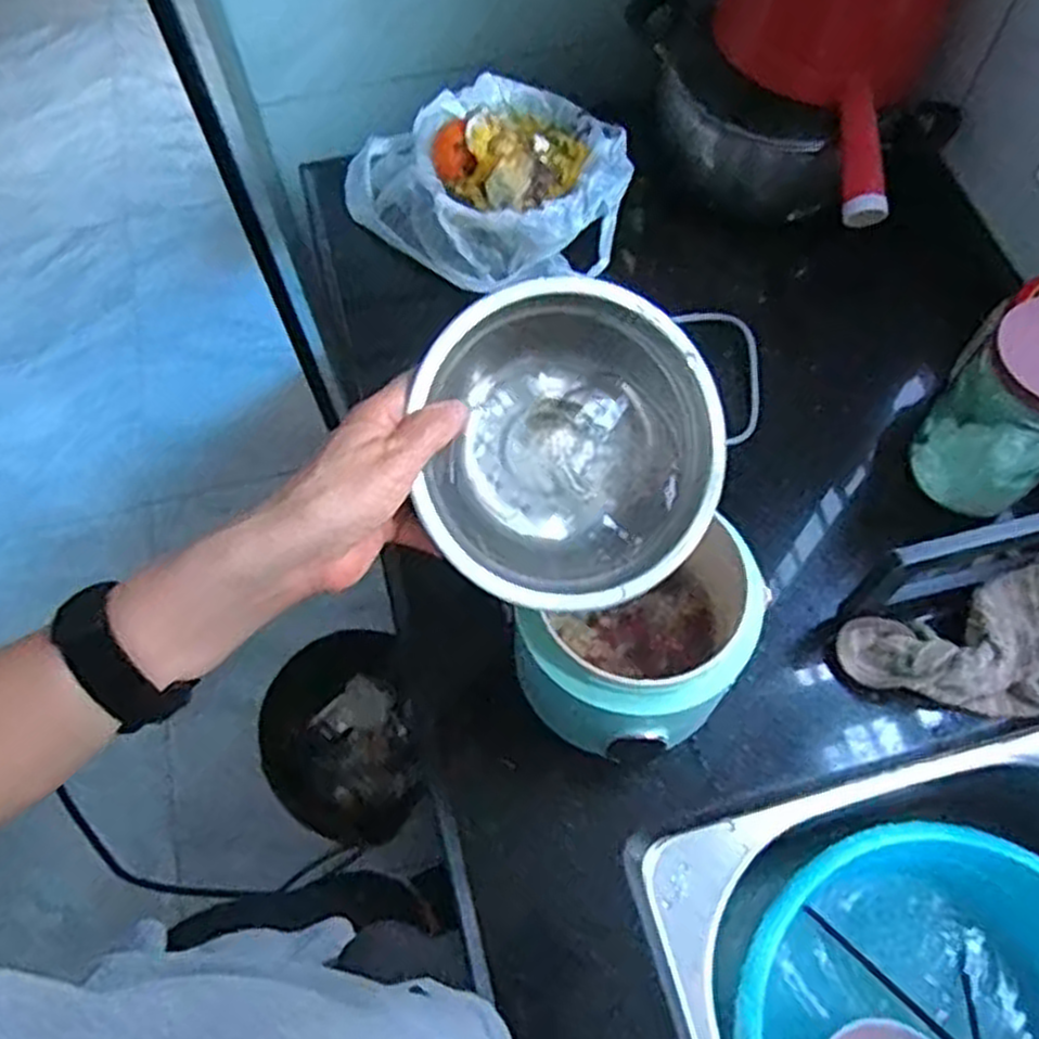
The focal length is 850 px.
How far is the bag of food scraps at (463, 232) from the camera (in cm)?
81.2
